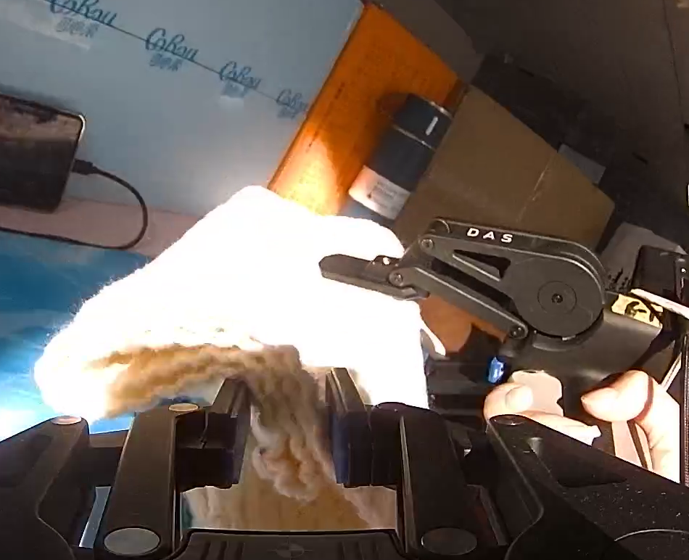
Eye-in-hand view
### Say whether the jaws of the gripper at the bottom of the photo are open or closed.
Partly open

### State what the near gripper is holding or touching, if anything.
It has a piece of cream knitted fabric between its jaws.

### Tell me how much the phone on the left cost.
I can't tell the phone's price from a photo.

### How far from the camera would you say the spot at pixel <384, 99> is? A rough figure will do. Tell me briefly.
Roughly 60 centimeters from the viewpoint.

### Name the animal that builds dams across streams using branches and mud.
Beavers build dams across streams using branches and mud.

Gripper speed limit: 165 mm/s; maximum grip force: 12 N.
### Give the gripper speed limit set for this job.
165 mm/s

